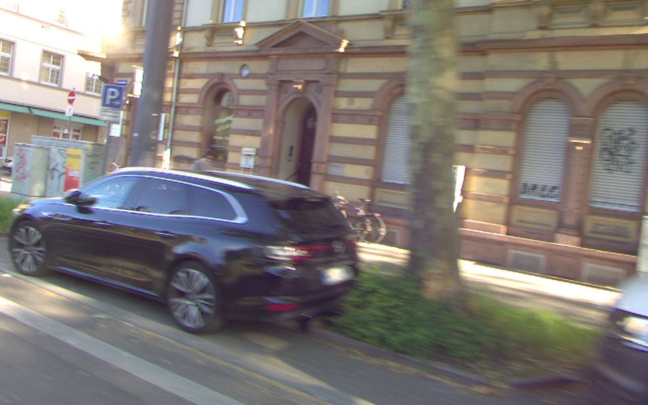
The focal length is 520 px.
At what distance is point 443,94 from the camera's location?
16.6ft

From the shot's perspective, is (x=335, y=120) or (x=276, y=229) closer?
(x=276, y=229)

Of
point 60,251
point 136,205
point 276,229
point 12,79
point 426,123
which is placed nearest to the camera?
point 276,229

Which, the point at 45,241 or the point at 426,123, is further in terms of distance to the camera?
the point at 45,241

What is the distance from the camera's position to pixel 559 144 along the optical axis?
431 inches

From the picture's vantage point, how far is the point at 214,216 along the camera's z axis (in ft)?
16.7

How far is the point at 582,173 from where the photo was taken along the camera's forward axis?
10.4 metres

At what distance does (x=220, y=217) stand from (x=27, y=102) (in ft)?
99.0

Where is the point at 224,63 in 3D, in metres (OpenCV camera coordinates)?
(-3.10, -4.18, 16.25)

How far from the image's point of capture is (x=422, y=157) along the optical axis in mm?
5185

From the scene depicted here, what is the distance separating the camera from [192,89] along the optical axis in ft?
55.6

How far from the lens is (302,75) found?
565 inches

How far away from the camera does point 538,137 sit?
11188 millimetres

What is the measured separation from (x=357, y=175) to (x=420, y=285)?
8.44 metres

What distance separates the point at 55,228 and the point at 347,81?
914 centimetres

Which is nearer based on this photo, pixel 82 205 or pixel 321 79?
pixel 82 205

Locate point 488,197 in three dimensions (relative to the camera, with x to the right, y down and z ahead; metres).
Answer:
(3.63, -0.11, 11.38)

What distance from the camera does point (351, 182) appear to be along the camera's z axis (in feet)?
44.3

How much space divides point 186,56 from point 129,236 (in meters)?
12.7

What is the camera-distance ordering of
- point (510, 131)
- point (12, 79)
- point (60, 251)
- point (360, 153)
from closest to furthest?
point (60, 251)
point (510, 131)
point (360, 153)
point (12, 79)

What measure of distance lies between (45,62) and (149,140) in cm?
2640

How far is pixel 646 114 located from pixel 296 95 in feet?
28.0

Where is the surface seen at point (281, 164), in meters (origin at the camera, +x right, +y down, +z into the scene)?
(-1.24, -1.09, 15.43)
